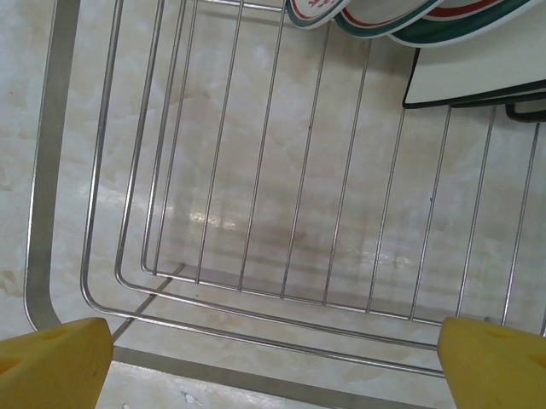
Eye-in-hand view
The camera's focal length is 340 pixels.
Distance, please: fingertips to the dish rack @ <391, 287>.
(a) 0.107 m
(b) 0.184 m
(b) 0.184 m
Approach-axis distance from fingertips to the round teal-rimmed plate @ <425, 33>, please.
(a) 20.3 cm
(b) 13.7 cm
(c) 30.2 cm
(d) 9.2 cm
(b) 13.7 cm
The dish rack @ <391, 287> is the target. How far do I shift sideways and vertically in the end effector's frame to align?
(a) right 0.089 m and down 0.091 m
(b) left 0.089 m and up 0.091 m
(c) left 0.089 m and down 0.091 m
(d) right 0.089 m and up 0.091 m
(a) right 0.089 m and down 0.091 m
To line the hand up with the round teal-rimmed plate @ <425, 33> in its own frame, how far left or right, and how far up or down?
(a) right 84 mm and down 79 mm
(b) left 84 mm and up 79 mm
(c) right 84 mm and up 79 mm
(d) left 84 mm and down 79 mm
(c) right 84 mm and up 79 mm
